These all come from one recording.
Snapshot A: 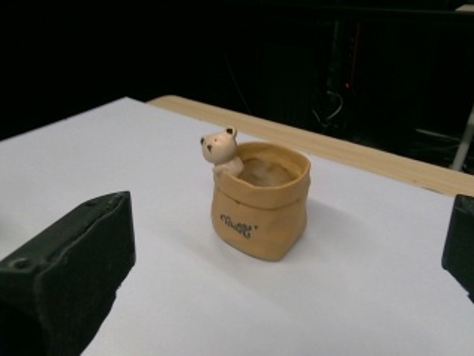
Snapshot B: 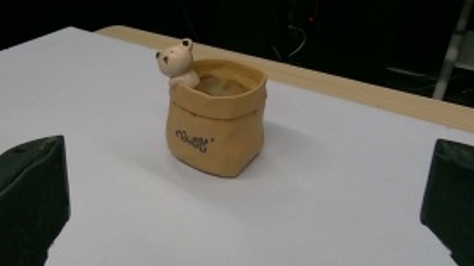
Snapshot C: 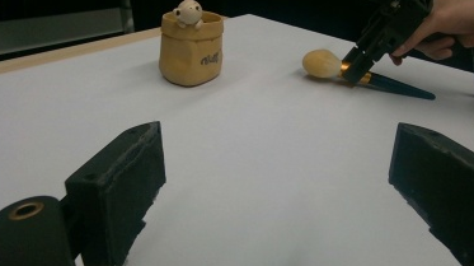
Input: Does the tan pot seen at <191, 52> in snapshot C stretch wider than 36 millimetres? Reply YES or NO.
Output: YES.
